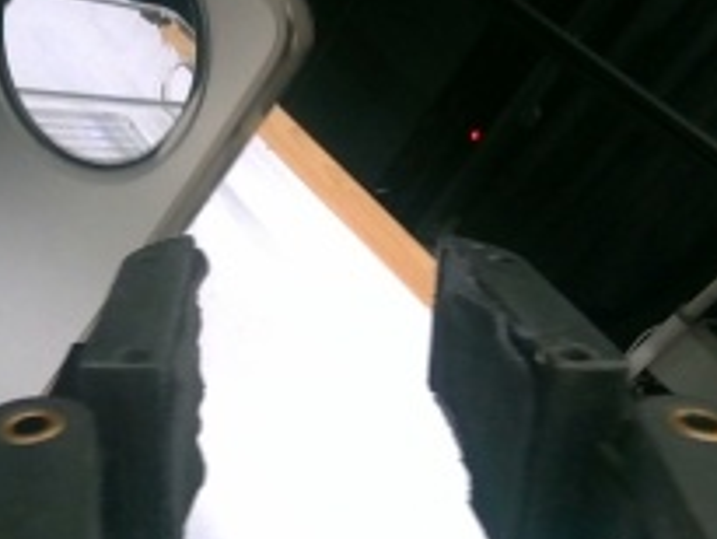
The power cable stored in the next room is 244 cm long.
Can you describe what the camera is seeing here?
Two dark, rough-edged gripper jaws reach in from the bottom over a bright white surface with a wood-coloured edge. At the upper left is a grey panel with a rounded opening or shiny oval showing a bright scene, and the upper right is mostly dark with a small red light.

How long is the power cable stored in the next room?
244 cm

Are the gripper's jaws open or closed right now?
The gripper's jaws are open, with a gap between them.

Need to know the nearer one: the surface at (659, 264) or the surface at (47, 278).
the surface at (47, 278)

how far apart the surface at (201, 8) and the point near (36, 183)
No need to be exact.
6 centimeters

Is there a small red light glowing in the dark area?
Yes, there is.

How much more distant than the point near (36, 183) is the surface at (687, 99)? No need to be exact.
176 centimeters

what is distance of the surface at (421, 5) to the camera
No need to be exact.
151 centimeters

